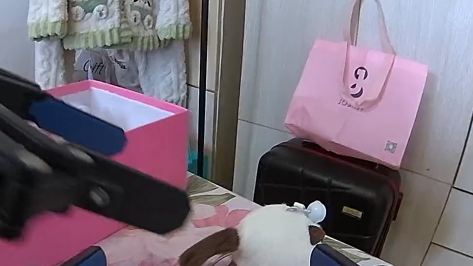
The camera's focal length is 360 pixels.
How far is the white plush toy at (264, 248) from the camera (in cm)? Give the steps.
Physical span ≈ 12.0 cm
Edges: (180, 256), (316, 244)
Span in the image = sqrt((316 - 180)^2 + (256 - 244)^2) = 137 px
Depth = focal length * physical span / span in the image = 360 * 12.0 / 137 = 31.5 cm
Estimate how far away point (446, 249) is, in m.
0.872
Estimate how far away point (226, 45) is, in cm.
126.6
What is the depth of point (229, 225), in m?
0.403
